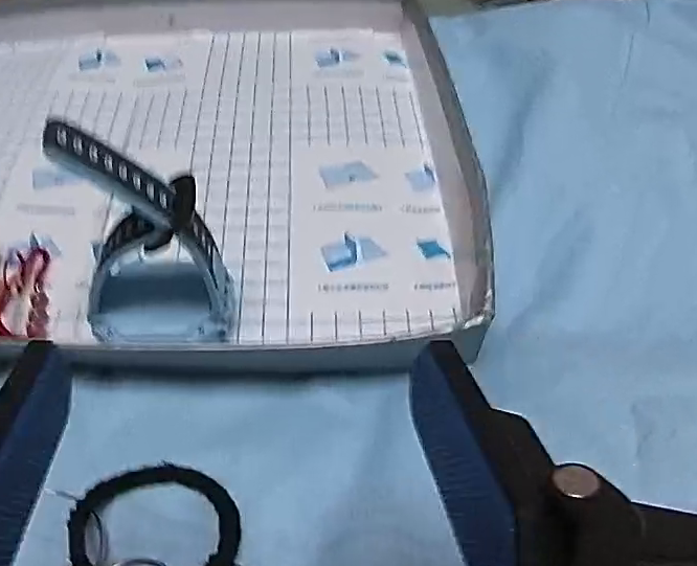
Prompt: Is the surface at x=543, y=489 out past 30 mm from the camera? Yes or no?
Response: Yes.

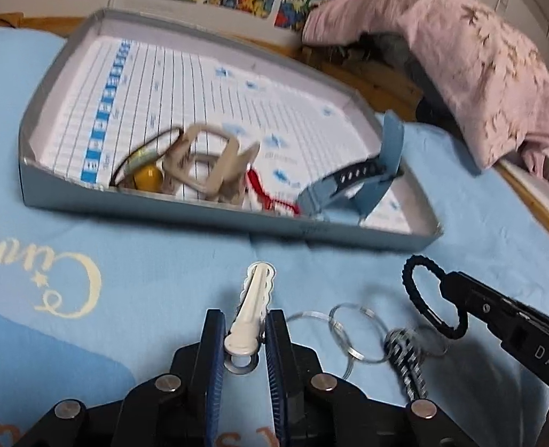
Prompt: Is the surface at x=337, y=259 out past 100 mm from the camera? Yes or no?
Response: Yes.

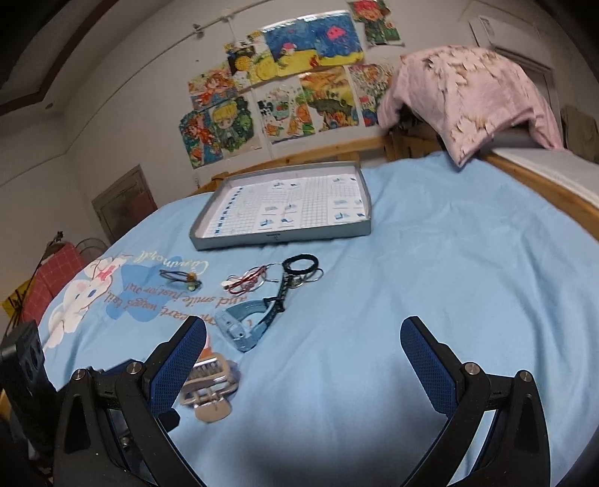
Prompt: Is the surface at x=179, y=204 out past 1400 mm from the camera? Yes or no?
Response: No.

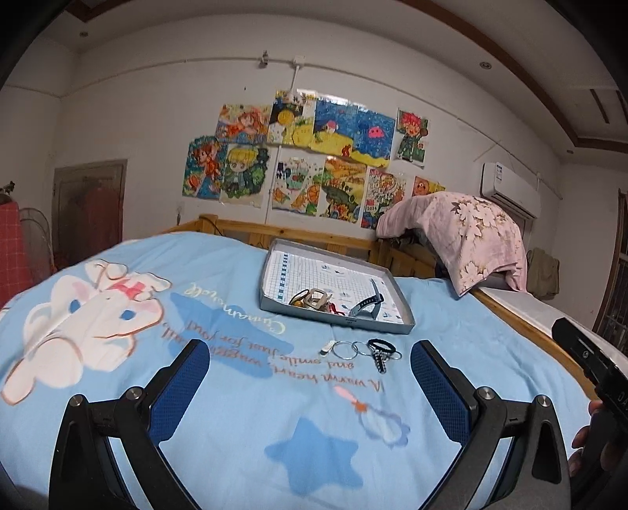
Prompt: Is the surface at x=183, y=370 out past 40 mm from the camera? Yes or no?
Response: Yes.

